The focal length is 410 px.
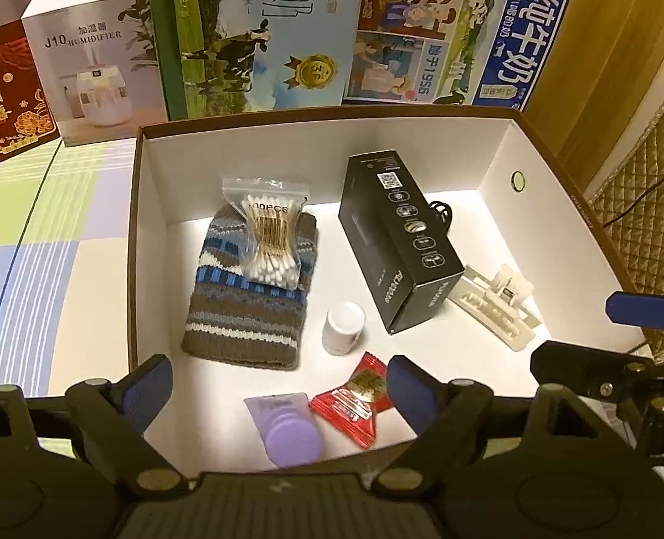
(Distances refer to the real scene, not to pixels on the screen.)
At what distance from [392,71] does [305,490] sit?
0.499m

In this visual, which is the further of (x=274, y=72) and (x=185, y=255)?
(x=274, y=72)

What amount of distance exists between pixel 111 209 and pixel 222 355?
197 millimetres

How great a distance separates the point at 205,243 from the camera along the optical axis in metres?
0.328

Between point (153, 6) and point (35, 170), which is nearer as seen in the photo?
point (153, 6)

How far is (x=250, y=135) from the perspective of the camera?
0.989 feet

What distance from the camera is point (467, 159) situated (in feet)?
1.289

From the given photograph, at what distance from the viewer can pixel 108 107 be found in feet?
1.225

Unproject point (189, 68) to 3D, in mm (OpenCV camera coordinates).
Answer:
(-140, -206, 367)

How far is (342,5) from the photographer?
0.347m

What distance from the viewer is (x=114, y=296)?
0.315 m

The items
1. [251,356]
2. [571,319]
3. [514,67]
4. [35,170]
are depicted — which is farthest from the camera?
[514,67]

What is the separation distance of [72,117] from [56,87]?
0.045 meters

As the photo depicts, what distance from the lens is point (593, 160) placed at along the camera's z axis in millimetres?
845

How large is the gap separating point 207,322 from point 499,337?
0.249m

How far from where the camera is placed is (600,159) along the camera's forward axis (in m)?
0.848

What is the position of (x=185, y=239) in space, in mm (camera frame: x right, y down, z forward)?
(-131, -27, 354)
